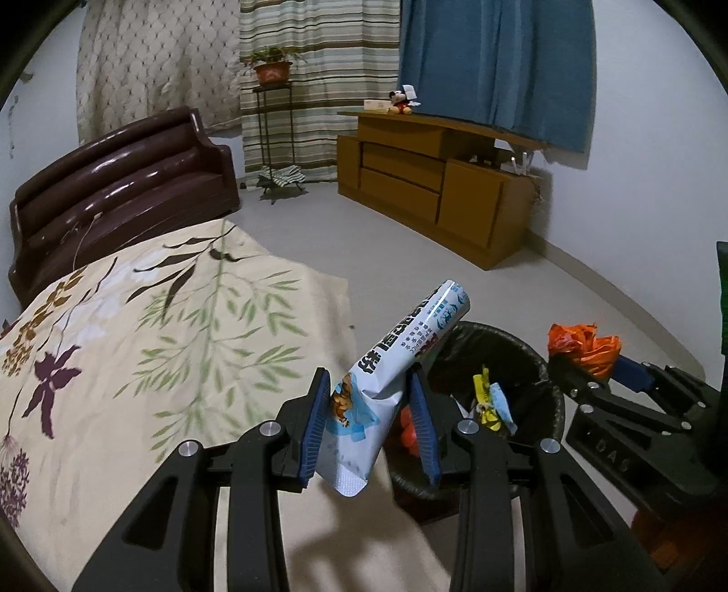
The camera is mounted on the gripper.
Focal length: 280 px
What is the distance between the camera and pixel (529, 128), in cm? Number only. 115.9
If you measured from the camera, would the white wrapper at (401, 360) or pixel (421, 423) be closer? pixel (421, 423)
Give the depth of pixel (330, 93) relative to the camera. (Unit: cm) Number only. 178.4
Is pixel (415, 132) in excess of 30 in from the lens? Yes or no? yes
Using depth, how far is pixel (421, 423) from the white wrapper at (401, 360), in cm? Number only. 2.8
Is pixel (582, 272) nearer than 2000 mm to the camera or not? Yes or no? yes
